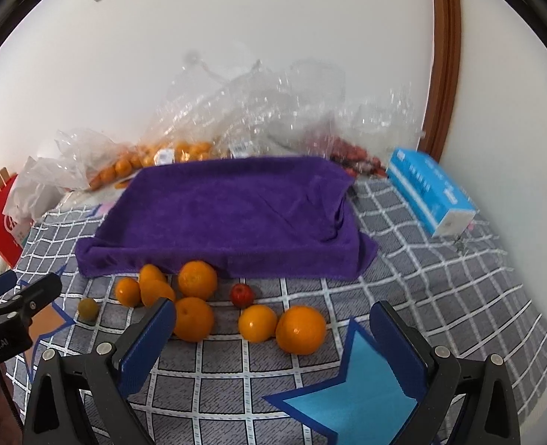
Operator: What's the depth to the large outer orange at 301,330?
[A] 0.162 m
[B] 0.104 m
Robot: A
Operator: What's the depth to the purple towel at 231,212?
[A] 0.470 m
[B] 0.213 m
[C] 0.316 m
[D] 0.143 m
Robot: C
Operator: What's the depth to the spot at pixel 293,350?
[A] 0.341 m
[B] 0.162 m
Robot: B
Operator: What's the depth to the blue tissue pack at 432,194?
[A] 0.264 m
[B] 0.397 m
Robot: A
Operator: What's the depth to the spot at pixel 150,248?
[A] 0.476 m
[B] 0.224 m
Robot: B
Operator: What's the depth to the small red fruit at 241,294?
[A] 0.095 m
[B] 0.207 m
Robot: B
